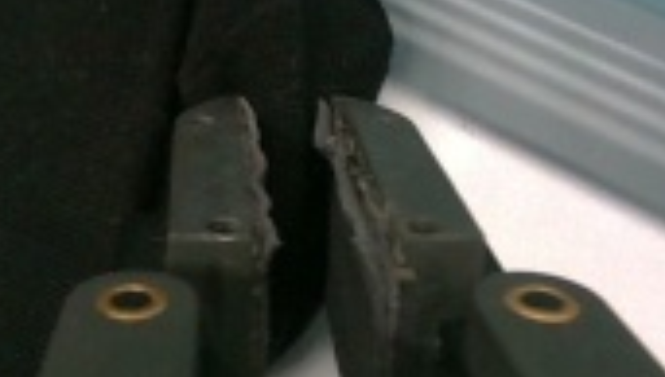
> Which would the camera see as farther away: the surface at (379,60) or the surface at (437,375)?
The surface at (379,60).
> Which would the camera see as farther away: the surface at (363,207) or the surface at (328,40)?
The surface at (328,40).
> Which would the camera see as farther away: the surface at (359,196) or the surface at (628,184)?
The surface at (628,184).
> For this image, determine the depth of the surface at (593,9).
~128 millimetres.
